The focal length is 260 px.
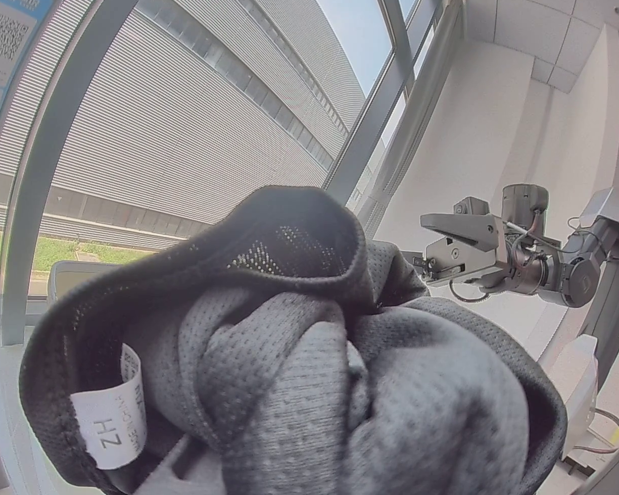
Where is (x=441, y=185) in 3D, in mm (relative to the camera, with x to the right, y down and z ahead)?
(918, -422, 1733)

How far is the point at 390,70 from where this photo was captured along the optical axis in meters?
1.426

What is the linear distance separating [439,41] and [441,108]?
48.6 centimetres

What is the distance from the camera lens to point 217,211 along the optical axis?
1.019m

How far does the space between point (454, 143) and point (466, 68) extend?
0.656m

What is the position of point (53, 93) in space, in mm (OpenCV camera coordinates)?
(-475, -301, 307)

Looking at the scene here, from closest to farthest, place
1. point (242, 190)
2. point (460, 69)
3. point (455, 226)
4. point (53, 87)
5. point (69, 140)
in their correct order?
point (455, 226) → point (53, 87) → point (69, 140) → point (242, 190) → point (460, 69)

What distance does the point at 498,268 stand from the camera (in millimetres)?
214

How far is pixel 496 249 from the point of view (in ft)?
0.679

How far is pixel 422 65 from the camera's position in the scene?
1.558 metres

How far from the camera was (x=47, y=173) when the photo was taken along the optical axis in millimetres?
366

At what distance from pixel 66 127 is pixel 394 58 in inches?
67.20

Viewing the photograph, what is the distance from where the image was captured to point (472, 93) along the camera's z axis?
162.9 centimetres

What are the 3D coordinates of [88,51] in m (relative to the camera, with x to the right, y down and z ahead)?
(-0.415, -0.392, 0.322)

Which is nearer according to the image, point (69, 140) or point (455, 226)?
point (455, 226)

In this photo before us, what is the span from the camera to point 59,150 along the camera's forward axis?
370 millimetres

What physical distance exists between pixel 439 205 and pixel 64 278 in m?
1.955

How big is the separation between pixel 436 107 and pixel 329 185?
1054mm

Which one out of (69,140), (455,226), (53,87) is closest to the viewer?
(455,226)

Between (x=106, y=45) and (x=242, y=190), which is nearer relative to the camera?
(x=106, y=45)

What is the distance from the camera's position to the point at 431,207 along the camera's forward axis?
175.5cm

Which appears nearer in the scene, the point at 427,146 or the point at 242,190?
the point at 242,190

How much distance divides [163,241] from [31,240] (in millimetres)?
476
